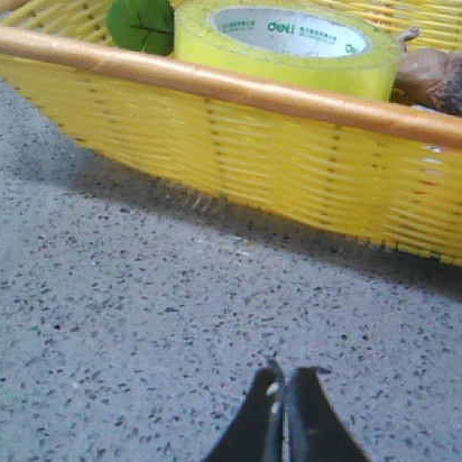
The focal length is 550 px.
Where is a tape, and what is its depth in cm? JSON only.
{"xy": [306, 45], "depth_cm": 30.6}
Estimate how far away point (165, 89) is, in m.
0.182
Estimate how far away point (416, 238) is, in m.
0.211
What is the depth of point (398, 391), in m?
0.176
